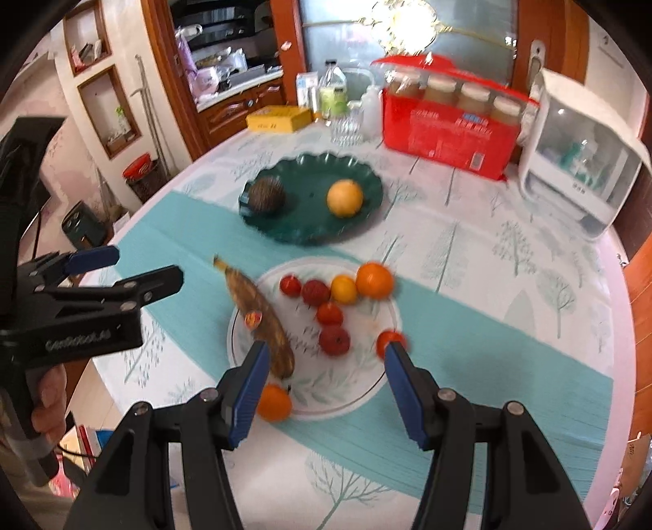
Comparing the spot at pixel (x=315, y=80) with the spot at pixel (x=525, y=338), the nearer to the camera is the spot at pixel (x=525, y=338).
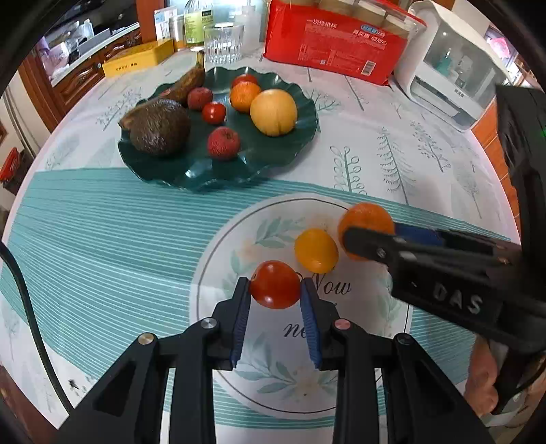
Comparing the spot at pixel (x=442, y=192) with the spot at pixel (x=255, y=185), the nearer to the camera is the spot at pixel (x=255, y=185).
